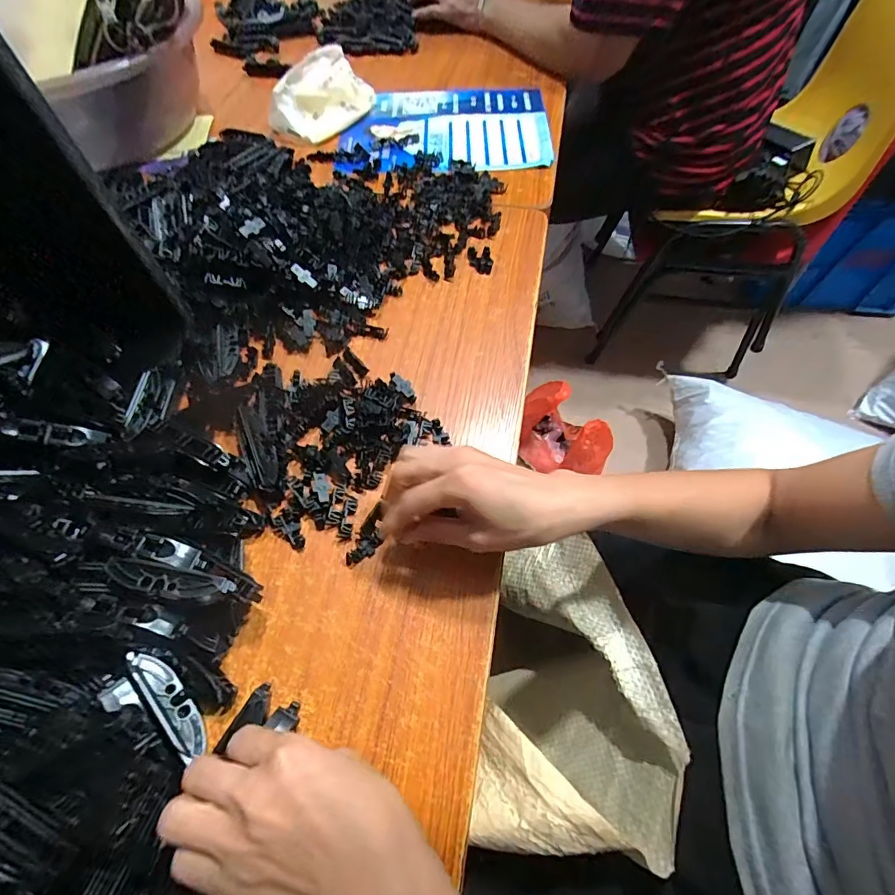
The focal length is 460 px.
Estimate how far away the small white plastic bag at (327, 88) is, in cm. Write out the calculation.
Endpoints: (272, 128), (351, 67)
True span ≈ 13.4 cm
Apparent span = √((351 − 272)² + (128 − 67)²) = 100 px
Depth = focal length × true span / apparent span = 460 × 13.4 / 100 = 61.6 cm
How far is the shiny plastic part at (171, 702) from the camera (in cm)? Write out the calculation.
Endpoints: (132, 651), (203, 754)
True span ≈ 7.5 cm
Apparent span = √((203 − 132)² + (754 − 651)²) = 125 px
Depth = focal length × true span / apparent span = 460 × 7.5 / 125 = 27.6 cm
